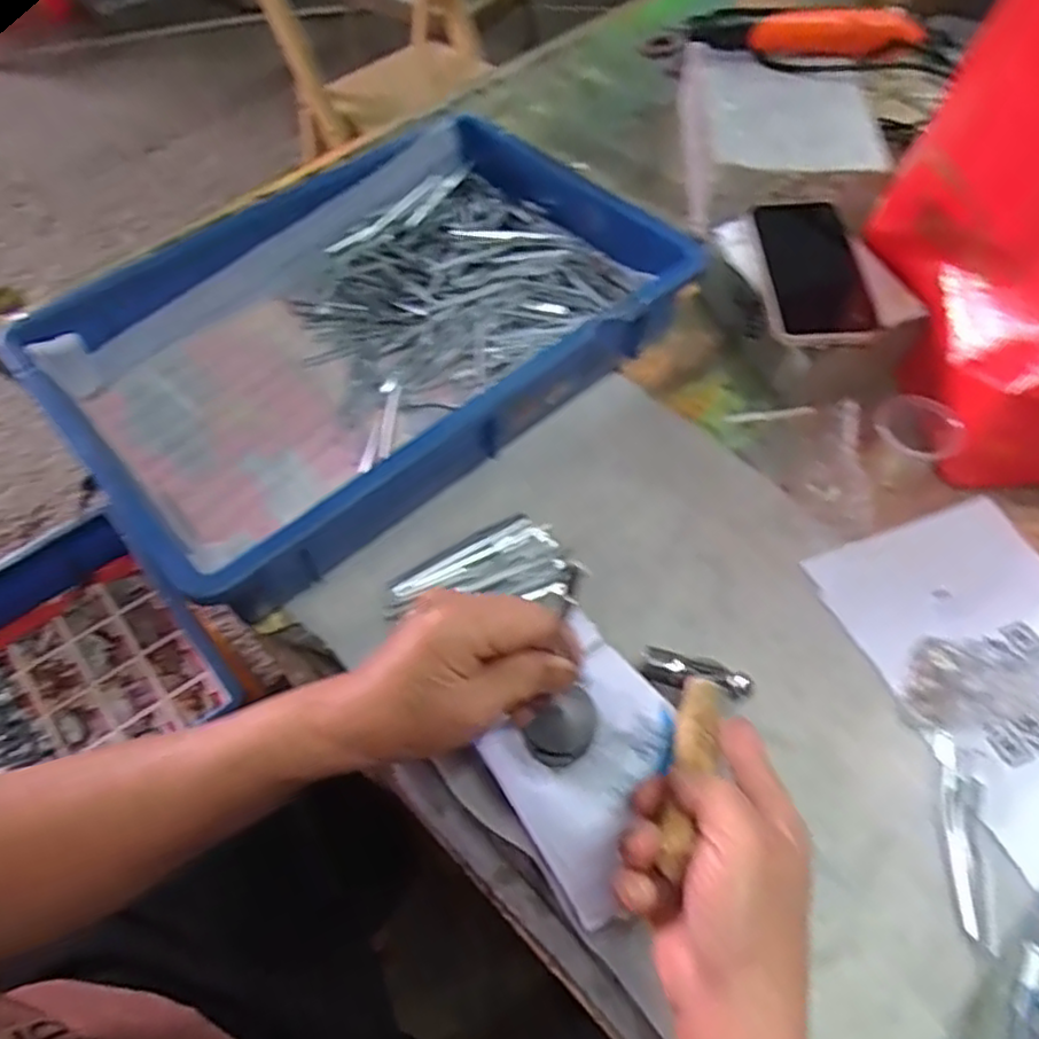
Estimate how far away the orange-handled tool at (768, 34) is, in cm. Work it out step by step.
Edges: (651, 38), (930, 38)
Physical span across the view ~ 25.1 cm
Span in the image = 930 - 651 = 279 px
Focal length ~ 760 px
Distance from the camera = focal length * physical span / span in the image = 760 * 25.1 / 279 = 68.4 cm
